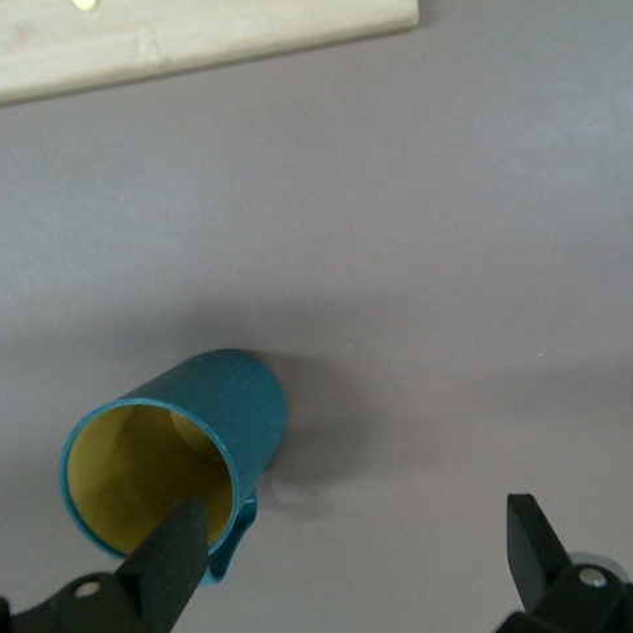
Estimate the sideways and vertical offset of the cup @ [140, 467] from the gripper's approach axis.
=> 12.3 cm left, 3.3 cm down
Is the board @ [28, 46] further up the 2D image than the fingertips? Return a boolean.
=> True
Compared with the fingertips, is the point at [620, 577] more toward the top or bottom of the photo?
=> Bottom
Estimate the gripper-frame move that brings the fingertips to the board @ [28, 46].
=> 17.7 cm left, 18.8 cm up, 12.3 cm forward
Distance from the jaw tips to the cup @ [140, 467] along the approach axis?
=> Approx. 10.7 cm
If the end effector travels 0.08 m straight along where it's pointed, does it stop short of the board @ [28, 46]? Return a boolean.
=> True
